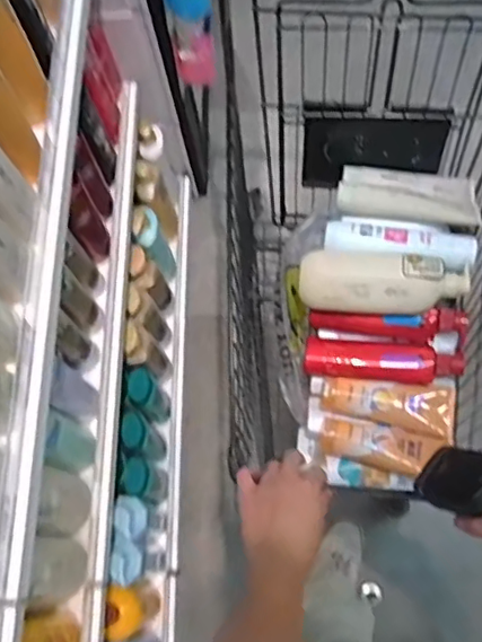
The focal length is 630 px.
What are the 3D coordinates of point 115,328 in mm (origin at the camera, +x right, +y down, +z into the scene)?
(-216, 14, 1095)

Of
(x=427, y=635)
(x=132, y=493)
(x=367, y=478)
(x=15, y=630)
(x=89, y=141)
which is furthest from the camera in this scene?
(x=427, y=635)

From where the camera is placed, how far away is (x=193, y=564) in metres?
1.300

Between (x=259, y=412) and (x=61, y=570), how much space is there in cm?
42.8

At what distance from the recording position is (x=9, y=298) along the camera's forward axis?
720 mm

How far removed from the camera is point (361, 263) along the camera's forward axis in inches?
35.75

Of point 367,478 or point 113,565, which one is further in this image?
point 113,565

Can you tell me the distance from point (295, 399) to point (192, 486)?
466 mm

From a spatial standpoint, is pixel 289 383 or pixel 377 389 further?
pixel 289 383

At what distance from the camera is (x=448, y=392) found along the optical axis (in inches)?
36.15

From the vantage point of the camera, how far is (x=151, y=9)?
3.615ft

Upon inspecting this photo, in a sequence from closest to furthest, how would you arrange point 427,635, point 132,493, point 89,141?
point 89,141 → point 132,493 → point 427,635

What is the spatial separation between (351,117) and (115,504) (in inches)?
28.51

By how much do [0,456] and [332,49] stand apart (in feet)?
2.151

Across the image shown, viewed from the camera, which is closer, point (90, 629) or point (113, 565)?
point (90, 629)

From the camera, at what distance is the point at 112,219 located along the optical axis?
1102 millimetres

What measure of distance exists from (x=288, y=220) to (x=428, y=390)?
0.421 m

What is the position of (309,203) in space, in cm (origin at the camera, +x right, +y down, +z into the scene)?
(12.2, -20.6, 110.5)

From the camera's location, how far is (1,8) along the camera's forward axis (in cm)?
71.0

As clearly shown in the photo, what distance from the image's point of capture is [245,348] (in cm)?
115.6

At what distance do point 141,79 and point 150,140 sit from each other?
130 millimetres

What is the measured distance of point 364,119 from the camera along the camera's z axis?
0.954 metres

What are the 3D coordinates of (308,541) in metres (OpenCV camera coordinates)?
(0.065, 0.210, 0.592)
